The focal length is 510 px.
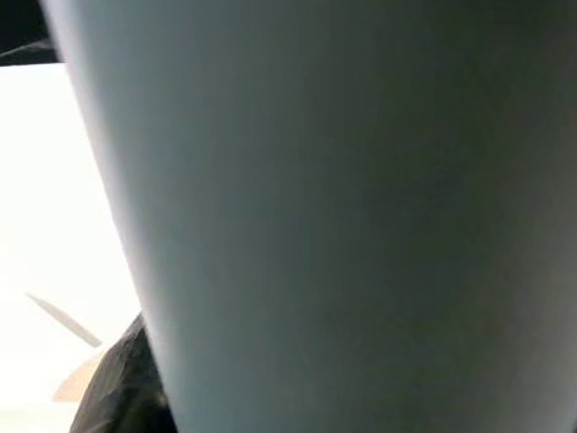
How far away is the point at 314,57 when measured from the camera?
0.131 feet

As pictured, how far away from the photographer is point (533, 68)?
0.136 ft

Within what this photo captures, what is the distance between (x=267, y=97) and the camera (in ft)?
0.138

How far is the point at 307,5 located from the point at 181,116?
0.59 inches

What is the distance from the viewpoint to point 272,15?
3.9cm

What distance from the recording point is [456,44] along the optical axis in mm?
40

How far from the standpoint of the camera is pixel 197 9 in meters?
0.041

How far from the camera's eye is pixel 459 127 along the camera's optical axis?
4.2 centimetres

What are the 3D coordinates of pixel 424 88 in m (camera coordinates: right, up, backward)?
(0.011, 0.010, -0.041)

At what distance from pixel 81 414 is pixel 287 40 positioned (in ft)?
0.166

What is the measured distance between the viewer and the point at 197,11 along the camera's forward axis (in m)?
0.041

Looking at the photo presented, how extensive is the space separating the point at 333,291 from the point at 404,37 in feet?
0.079

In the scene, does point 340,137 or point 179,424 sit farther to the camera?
point 179,424

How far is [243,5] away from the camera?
40 mm

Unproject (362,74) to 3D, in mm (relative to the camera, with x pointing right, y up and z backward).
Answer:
(6, 11, -40)

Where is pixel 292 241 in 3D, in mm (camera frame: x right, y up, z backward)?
(0, -2, -48)
